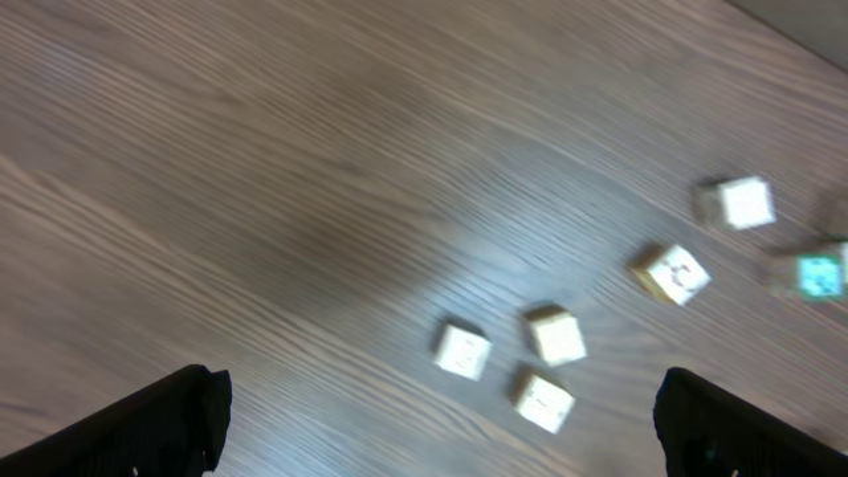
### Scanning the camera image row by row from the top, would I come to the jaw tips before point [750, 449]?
yes

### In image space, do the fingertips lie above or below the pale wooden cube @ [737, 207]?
below

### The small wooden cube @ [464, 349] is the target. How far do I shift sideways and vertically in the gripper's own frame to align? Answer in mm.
right by 28 mm, down by 132 mm

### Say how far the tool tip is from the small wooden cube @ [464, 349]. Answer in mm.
~217 mm

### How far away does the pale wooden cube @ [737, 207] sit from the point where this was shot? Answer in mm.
~305 mm

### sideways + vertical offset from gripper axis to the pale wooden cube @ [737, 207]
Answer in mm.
right by 223 mm, down by 42 mm

